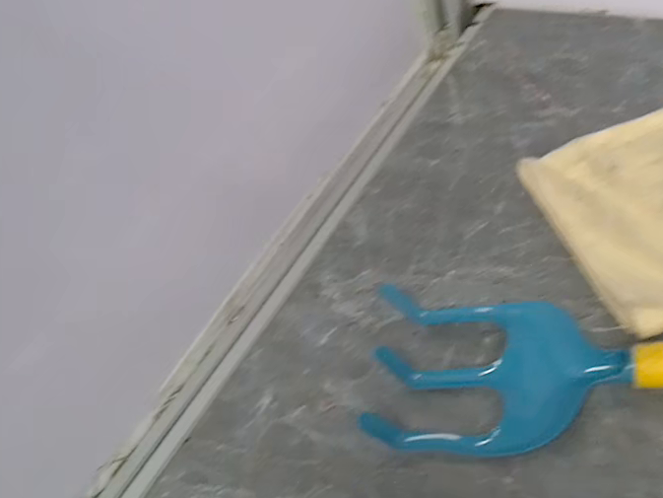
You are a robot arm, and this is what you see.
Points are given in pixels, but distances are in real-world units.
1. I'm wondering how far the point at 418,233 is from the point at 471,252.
approx 3.6 centimetres
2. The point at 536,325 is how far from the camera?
The point at 536,325 sits about 28.2 centimetres away.
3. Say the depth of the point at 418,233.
The point at 418,233 sits about 36.4 centimetres away.
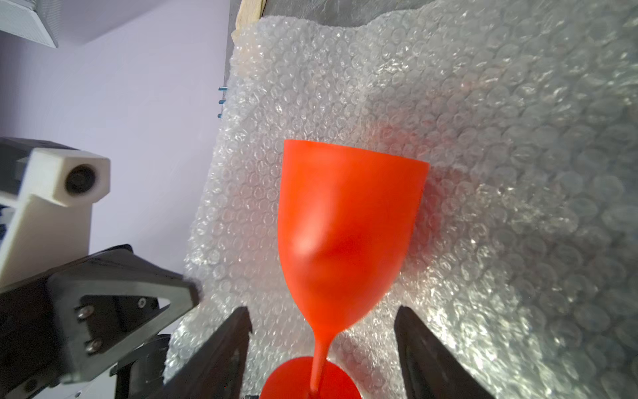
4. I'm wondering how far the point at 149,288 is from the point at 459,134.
approx 21.2 centimetres
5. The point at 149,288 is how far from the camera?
The point at 149,288 sits about 14.6 centimetres away.
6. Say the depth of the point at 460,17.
The point at 460,17 sits about 13.0 centimetres away.
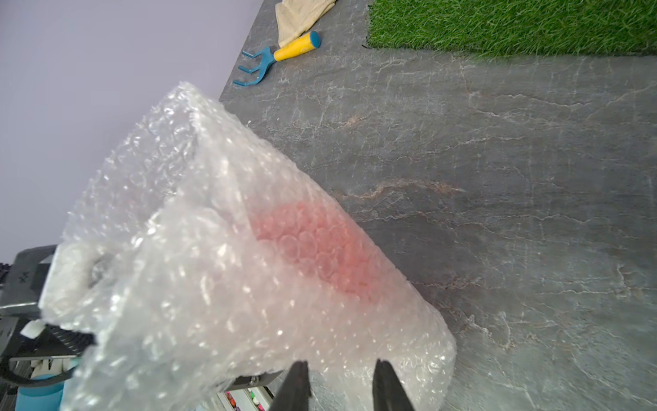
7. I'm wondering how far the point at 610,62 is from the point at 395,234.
approx 23.4 centimetres
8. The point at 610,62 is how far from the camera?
The point at 610,62 sits about 25.1 centimetres away.
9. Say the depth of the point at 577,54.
The point at 577,54 sits about 26.9 centimetres away.
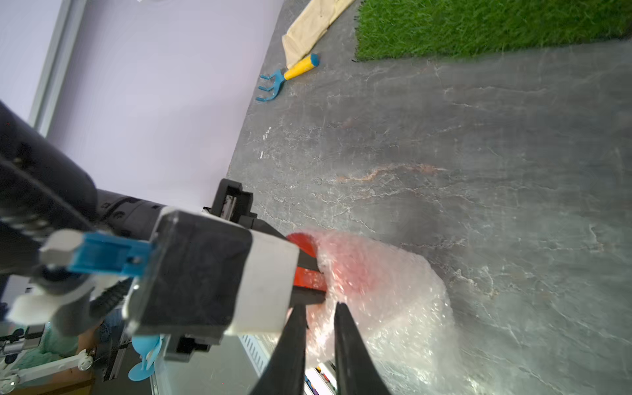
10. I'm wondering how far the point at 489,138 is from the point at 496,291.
approx 15.4 centimetres
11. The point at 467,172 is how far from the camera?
The point at 467,172 sits about 25.9 centimetres away.
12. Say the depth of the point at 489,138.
The point at 489,138 sits about 25.1 centimetres away.
